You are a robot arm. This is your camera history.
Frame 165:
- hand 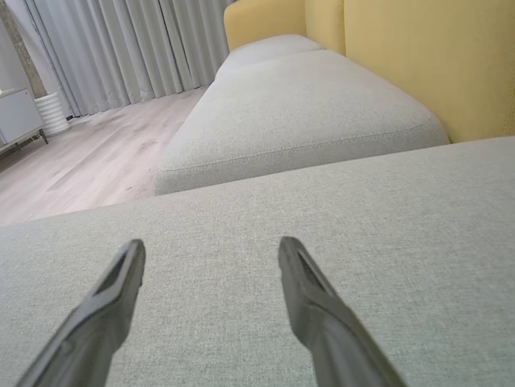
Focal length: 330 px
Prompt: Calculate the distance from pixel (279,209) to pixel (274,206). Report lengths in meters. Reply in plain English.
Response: Between pixel (279,209) and pixel (274,206), the distance is 0.007 m.

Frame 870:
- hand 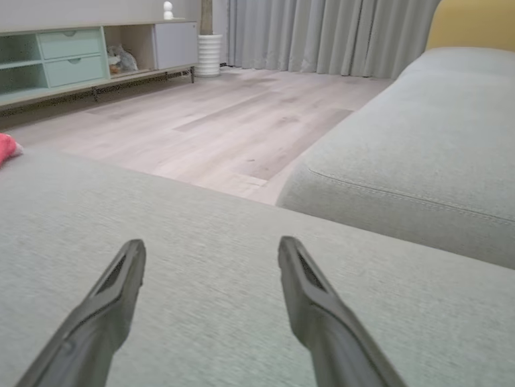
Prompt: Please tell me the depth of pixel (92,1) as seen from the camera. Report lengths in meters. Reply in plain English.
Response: Pixel (92,1) appears at a camera distance of 2.298 m.

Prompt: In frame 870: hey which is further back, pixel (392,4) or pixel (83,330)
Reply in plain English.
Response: Depth comparison of pixel (392,4) and pixel (83,330): the farther is pixel (392,4).

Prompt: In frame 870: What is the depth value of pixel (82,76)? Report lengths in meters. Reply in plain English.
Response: Along the camera's viewing axis, pixel (82,76) is 2.007 m out.

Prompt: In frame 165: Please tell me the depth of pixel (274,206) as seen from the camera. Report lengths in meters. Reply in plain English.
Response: Pixel (274,206) is at a depth of 0.342 m.

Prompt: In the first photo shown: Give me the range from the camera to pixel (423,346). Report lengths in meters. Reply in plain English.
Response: The camera sees pixel (423,346) at a depth of 0.188 m.

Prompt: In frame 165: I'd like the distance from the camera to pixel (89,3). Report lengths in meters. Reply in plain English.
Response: The camera's distance to pixel (89,3) comes out to 3.280 m.

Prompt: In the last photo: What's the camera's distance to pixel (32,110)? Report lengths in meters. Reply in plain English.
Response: Pixel (32,110) sits 2.095 m from the camera.

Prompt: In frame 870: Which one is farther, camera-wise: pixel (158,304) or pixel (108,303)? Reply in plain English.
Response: Out of pixel (158,304) and pixel (108,303), the one further from the camera is pixel (158,304).

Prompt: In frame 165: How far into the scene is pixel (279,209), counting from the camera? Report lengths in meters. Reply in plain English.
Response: Along the camera's viewing axis, pixel (279,209) is 0.338 m out.

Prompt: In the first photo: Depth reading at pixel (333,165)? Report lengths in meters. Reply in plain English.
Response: From the lens, pixel (333,165) is about 0.444 m away.

